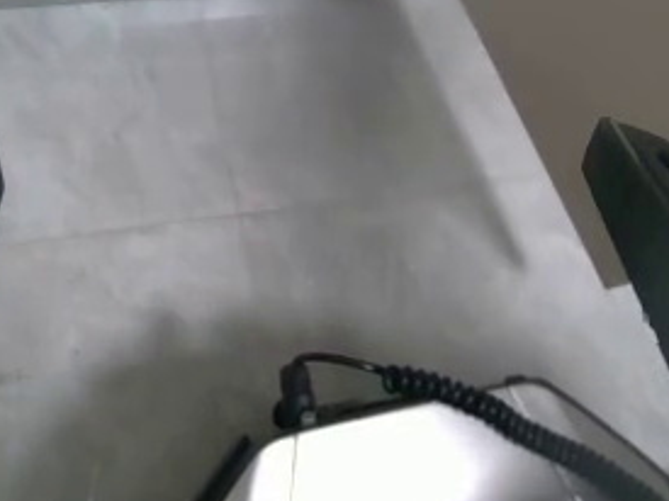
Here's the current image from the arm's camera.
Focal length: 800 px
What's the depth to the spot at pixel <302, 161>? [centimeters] about 87.0 cm
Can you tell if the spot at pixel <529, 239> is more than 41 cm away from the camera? yes
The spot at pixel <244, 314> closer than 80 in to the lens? yes
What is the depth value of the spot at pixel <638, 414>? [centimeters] about 95.3 cm
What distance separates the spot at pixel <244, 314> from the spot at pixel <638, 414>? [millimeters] about 468 mm
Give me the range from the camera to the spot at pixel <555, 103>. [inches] about 29.7 in
